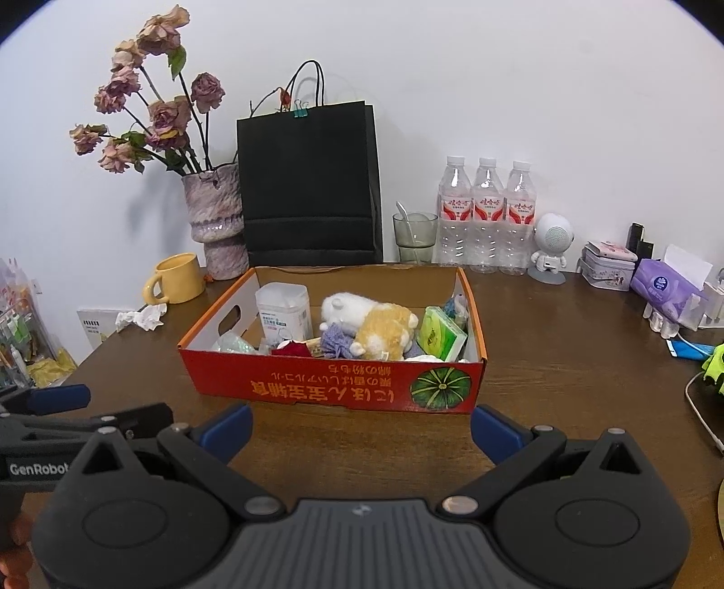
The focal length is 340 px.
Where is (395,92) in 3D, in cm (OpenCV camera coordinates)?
(6.1, -44.6, 52.7)

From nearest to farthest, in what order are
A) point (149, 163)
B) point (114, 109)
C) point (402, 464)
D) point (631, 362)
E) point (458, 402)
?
point (402, 464) → point (458, 402) → point (631, 362) → point (114, 109) → point (149, 163)

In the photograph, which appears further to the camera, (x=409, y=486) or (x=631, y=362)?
(x=631, y=362)

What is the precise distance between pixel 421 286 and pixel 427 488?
1.033ft

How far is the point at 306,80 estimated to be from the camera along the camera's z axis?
535mm

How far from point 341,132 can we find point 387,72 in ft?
0.599

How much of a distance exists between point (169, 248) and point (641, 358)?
1.068 meters

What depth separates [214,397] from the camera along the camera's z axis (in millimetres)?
377

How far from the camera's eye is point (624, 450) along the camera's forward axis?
0.214ft

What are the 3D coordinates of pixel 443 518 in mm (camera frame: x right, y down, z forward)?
(15, 35, 53)

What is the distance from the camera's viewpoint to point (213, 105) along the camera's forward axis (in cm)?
44.8

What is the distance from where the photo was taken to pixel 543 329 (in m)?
0.459

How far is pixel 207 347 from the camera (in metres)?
0.398

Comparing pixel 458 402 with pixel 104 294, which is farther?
pixel 104 294

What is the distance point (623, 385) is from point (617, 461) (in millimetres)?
384

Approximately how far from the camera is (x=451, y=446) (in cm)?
30.2

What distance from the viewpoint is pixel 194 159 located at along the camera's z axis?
1.738 feet

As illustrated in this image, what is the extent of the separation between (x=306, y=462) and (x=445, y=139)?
59.4cm

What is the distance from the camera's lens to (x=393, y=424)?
1.088 ft

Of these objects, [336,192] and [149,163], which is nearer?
[336,192]

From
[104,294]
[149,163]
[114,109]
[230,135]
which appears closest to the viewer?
[114,109]

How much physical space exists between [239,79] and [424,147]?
42.5 cm

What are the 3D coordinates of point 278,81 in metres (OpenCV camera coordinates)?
(-0.175, -0.501, 0.540)
